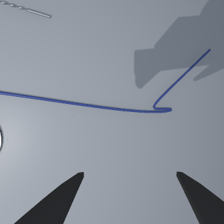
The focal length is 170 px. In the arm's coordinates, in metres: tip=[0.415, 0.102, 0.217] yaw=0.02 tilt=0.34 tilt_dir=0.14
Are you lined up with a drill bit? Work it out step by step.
Drill bit: pixel (26, 9)
Going straight down, the gripper lands at: (95, 124)
Offset right in the image ≈ -0.087 m
Offset up in the image ≈ 0.162 m
Image right, in the arm's axes = (cos(yaw), sin(yaw)) = (cos(0.02), sin(0.02)) = (1.000, 0.020)
Image up, in the arm's axes = (-sin(yaw), cos(yaw)) = (-0.020, 1.000)
Move = offset right · image right + offset up · image up = -0.087 · (1.000, 0.020) + 0.162 · (-0.020, 1.000) = (-0.090, 0.160) m
Target = tip + move = (0.415, 0.102) + (-0.090, 0.160) = (0.325, 0.262) m
Length of the move = √((-0.090)² + 0.160²) = 0.184 m
Lined up (within 0.02 m)? 0.184 ≥ 0.02, so no
